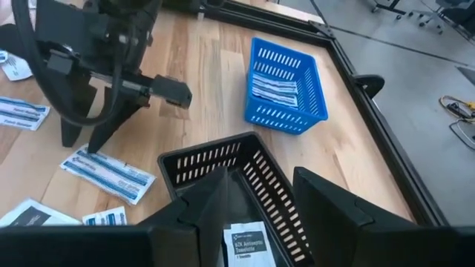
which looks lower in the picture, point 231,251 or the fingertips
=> Point 231,251.
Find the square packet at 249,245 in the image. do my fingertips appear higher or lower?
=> Higher.
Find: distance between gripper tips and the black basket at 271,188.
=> About 155 millimetres.
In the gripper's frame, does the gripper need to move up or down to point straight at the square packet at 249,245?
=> Down.
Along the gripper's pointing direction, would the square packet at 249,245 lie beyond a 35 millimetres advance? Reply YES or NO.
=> YES.
